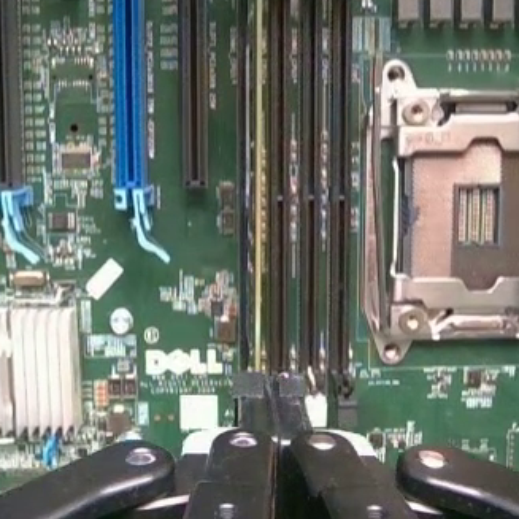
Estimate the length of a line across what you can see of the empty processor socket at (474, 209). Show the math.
Real size ≈ 8.4 cm
Endpoints: (473, 339), (476, 90)
Size in pixels = √((476 − 473)² + (339 − 90)²) = 249 px
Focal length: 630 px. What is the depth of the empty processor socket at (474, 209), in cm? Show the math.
Depth = focal length × real size / size in pixels = 630 × 8.4 / 249 = 21.3 cm
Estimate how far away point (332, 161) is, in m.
0.21
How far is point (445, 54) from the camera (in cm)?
20.9
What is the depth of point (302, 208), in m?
0.21
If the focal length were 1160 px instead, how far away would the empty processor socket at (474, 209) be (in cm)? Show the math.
Depth = focal length × real size / size in pixels = 1160 × 8.4 / 249 = 39.1 cm
